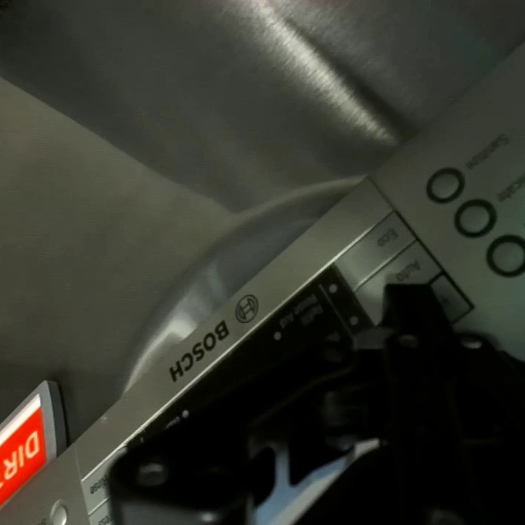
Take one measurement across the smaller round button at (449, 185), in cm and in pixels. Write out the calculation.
True size ≈ 1.2 cm
Endpoints: (427, 185), (464, 185)
Apparent size = 464 - 427 = 37 px
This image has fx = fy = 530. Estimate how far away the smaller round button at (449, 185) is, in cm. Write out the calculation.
Depth = focal length · true size / apparent size = 530 · 1.2 / 37 = 17.2 cm
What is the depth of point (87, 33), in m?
0.47
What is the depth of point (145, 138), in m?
0.34
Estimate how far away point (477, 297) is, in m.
0.17
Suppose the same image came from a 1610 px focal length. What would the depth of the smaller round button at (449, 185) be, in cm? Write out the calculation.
Depth = focal length · true size / apparent size = 1610 · 1.2 / 37 = 52.2 cm
